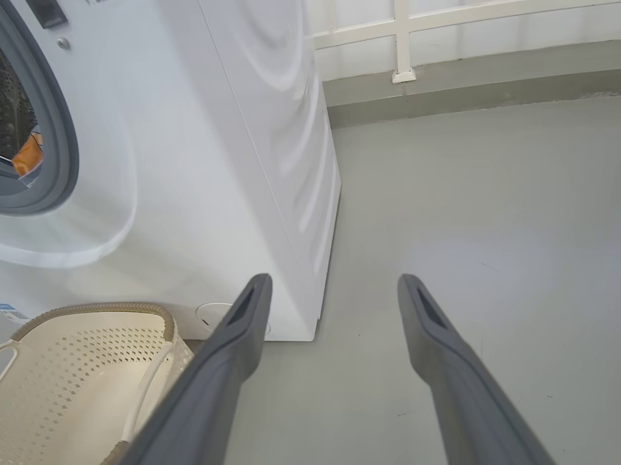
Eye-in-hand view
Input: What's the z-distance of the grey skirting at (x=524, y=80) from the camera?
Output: Approx. 72.4 centimeters.
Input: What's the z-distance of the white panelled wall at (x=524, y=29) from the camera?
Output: Approx. 78.4 centimeters.
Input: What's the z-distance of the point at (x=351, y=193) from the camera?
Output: Approx. 67.4 centimeters.
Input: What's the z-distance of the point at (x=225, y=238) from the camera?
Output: Approx. 30.5 centimeters.
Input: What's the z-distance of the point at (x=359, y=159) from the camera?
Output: Approx. 76.5 centimeters.
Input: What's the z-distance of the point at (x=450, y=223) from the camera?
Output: Approx. 54.1 centimeters.
